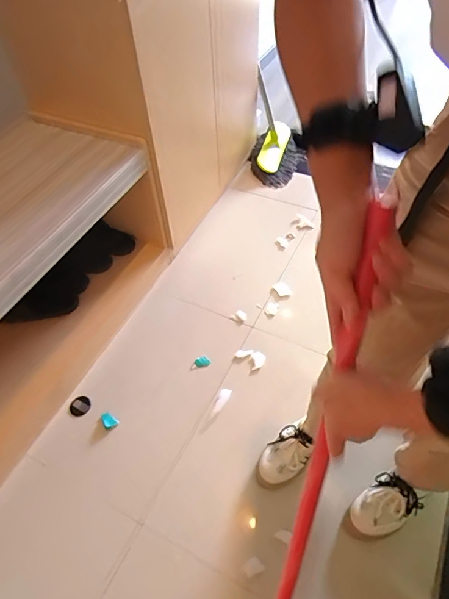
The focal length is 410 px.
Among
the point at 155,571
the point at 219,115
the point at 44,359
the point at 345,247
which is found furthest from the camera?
the point at 219,115

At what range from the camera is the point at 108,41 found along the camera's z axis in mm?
1398

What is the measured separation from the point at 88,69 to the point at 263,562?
1.548 m

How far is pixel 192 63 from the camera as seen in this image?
1.198 metres

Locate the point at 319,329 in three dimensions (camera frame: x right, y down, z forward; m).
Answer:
(0.294, 0.092, 1.269)

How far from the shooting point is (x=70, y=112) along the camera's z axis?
148.5cm

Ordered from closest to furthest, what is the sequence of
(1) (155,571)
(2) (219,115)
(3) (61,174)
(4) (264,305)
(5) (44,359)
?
(1) (155,571) < (3) (61,174) < (5) (44,359) < (4) (264,305) < (2) (219,115)

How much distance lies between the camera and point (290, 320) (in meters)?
1.280

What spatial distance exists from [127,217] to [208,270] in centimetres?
33.3

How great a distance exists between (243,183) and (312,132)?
149.4cm

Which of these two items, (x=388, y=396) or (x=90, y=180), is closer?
(x=388, y=396)

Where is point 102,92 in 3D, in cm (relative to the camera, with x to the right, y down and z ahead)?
(-44.9, -76.0, 150.1)

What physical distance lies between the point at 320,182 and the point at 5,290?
27.72 inches

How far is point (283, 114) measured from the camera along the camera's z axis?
2.109 meters

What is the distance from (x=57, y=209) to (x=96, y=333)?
16.03 inches

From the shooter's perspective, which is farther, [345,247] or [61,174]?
[61,174]

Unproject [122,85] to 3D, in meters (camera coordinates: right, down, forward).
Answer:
(-0.385, -0.814, 1.552)

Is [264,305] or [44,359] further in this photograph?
[264,305]

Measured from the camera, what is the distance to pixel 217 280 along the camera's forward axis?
1.432 meters

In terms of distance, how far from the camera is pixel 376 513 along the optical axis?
863 millimetres

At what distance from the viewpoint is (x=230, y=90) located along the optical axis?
147.8cm

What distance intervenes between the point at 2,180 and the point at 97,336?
490 millimetres

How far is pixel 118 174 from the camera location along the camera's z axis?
1048 mm
